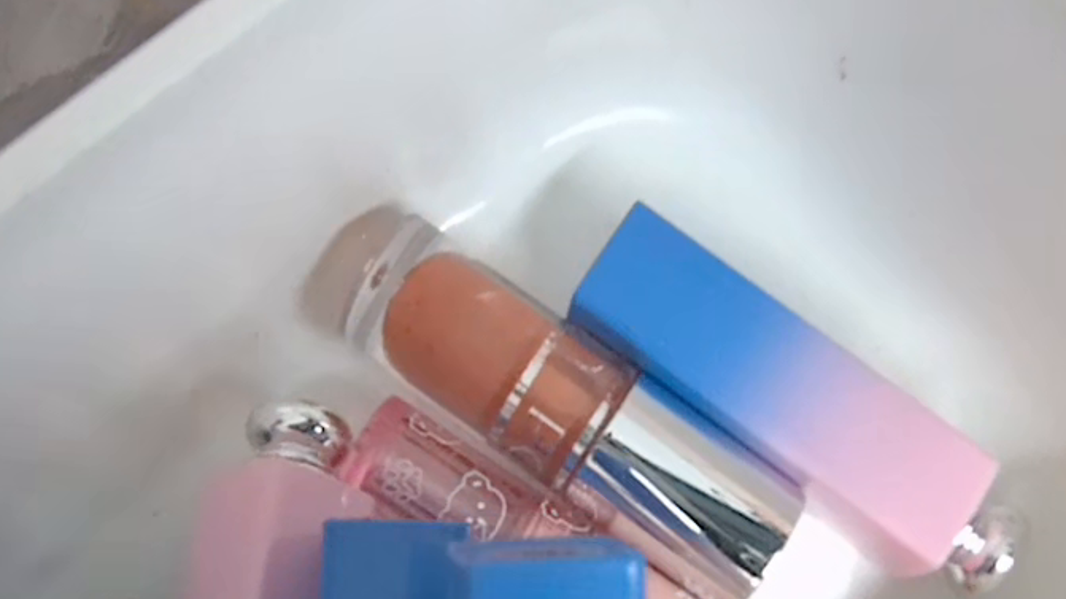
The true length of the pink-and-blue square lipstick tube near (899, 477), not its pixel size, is 8 cm.
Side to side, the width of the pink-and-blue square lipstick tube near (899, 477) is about 2 cm.
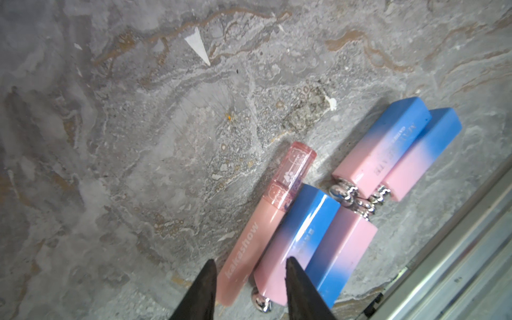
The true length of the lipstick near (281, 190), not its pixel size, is 10 cm.
